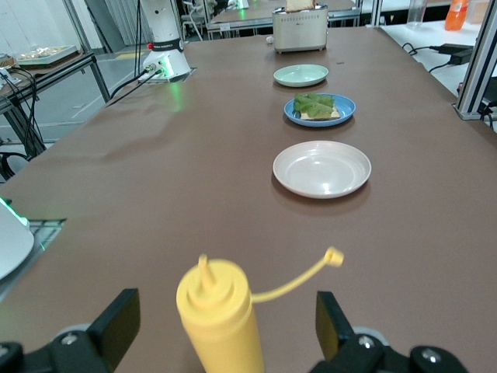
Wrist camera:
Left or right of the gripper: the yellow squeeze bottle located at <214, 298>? left
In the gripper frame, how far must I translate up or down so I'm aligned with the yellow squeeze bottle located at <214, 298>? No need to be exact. down: 0.03 m
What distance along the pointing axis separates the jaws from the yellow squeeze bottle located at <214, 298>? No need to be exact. 0.07 m
